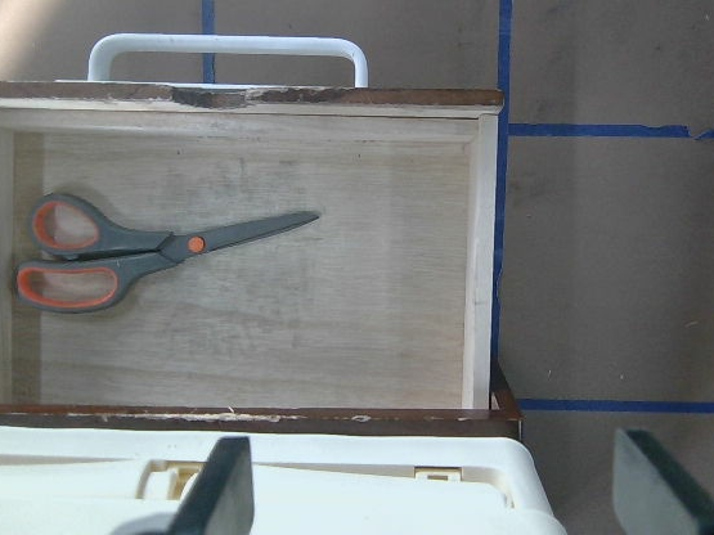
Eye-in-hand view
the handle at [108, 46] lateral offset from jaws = left: 0.17 meters
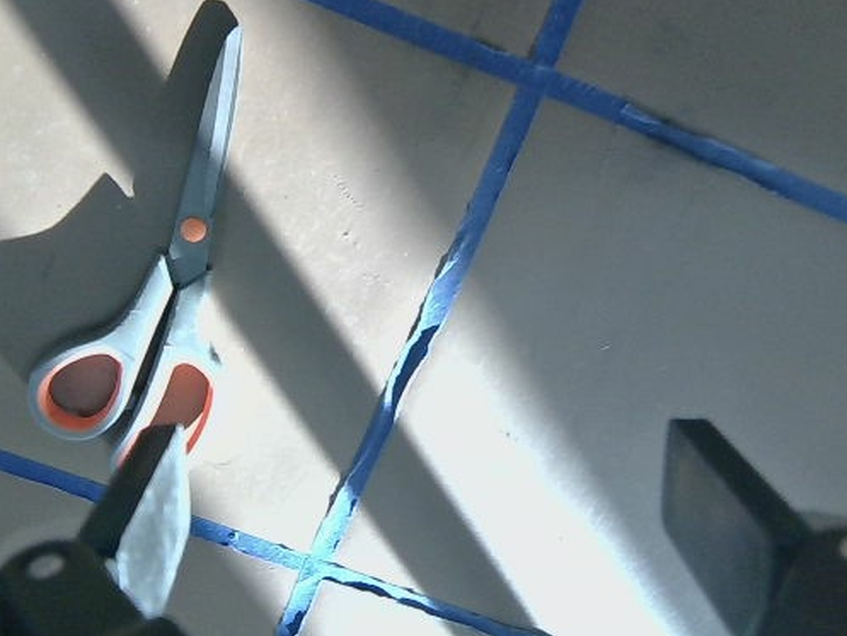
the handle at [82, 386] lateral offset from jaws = left: 0.13 meters
